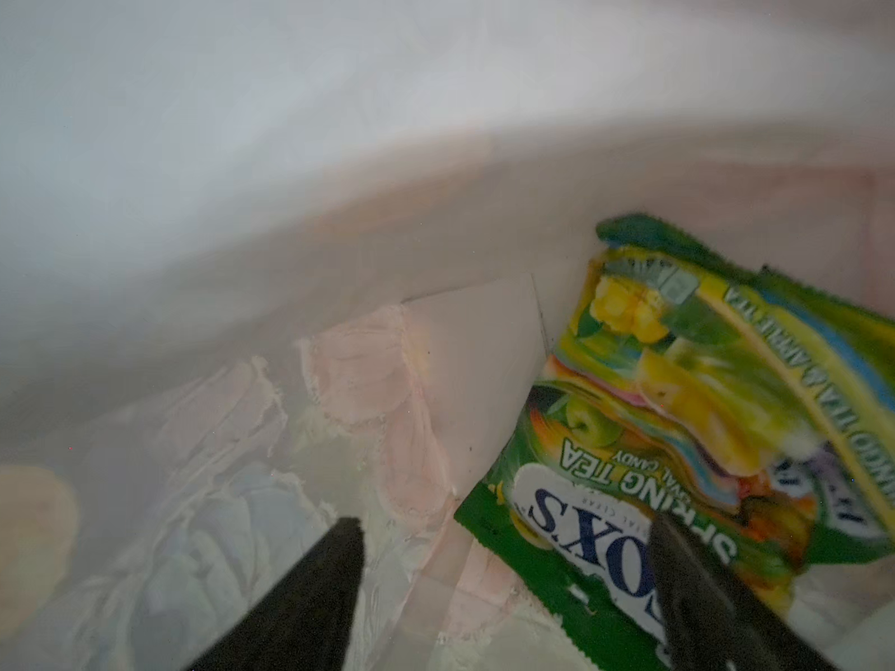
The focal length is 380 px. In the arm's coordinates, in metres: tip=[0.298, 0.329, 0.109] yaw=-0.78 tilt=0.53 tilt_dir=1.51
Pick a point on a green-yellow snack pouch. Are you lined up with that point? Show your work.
Green-yellow snack pouch: at (730, 402)
Going straight down, the gripper lands at: (557, 439)
Offset right in the image ≈ 0.059 m
Offset up in the image ≈ 0.023 m
Image right, in the arm's axes = (cos(yaw), sin(yaw)) = (cos(-0.78), sin(-0.78)) = (0.711, -0.703)
Image up, in the arm's axes = (-sin(yaw), cos(yaw)) = (0.703, 0.711)
Move = offset right * image right + offset up * image up = 0.059 * (0.711, -0.703) + 0.023 * (0.703, 0.711) = (0.058, -0.025) m
Target = tip + move = (0.298, 0.329) + (0.058, -0.025) = (0.356, 0.304) m
Length of the move = sqrt(0.058^2 + (-0.025)^2) = 0.063 m
Lined up (within 0.02 m)? 0.063 >= 0.02, so no
